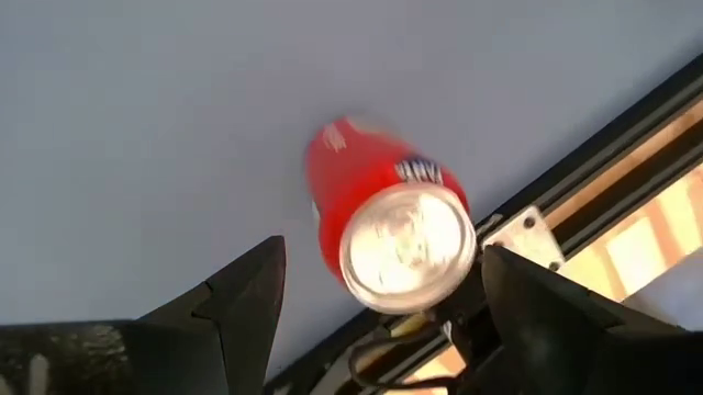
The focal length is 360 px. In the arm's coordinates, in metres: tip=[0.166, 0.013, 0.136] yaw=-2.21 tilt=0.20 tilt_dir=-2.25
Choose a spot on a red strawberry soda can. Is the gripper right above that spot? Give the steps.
Red strawberry soda can: at (387, 224)
Spot straight below the gripper: (380, 242)
Offset right in the picture ~ 0.003 m
Offset up in the picture ~ 0.006 m
Picture right, in the arm's axes = (cos(yaw), sin(yaw)) = (cos(-2.21), sin(-2.21)) = (-0.597, -0.803)
Picture up, in the arm's axes = (-sin(yaw), cos(yaw)) = (0.803, -0.597)
Move = offset right * picture right + offset up * picture up = 0.003 * (-0.597, -0.803) + 0.006 * (0.803, -0.597) = (0.003, -0.006) m
Goal = tip + move = (0.166, 0.013) + (0.003, -0.006) = (0.169, 0.007) m
Distance to move = sqrt(0.003**2 + (-0.006)**2) = 0.007 m
Lined up (within 0.02 m)? 0.007 < 0.02, so yes
